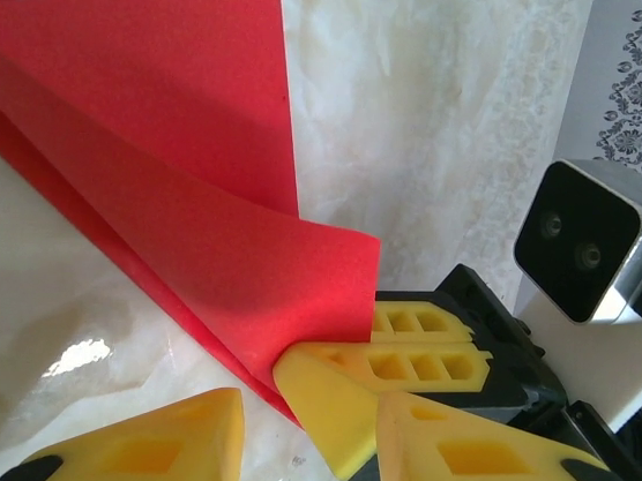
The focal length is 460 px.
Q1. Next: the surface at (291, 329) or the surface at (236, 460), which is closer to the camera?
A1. the surface at (236, 460)

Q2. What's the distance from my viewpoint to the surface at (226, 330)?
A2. roughly 119 millimetres

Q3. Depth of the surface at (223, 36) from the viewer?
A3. roughly 104 millimetres

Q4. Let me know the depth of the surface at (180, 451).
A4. roughly 66 millimetres

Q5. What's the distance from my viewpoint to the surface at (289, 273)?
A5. roughly 116 millimetres

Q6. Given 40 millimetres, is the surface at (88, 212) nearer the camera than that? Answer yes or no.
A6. no

